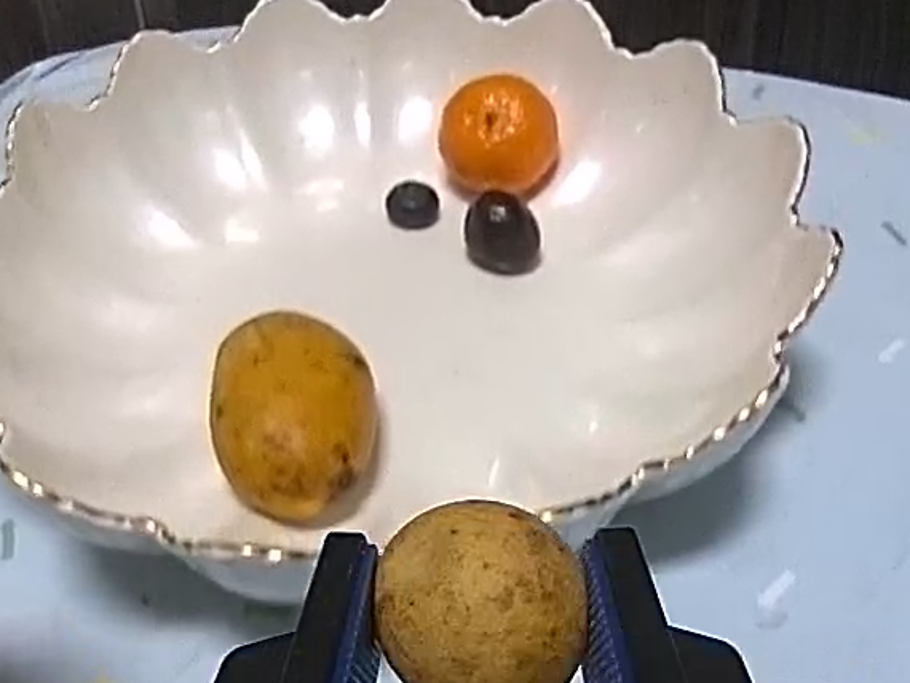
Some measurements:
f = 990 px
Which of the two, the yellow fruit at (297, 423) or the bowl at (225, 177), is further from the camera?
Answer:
The bowl
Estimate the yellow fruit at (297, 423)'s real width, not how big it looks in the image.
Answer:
Approx. 4.7 cm
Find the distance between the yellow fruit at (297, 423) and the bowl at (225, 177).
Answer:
Approx. 16.0 cm
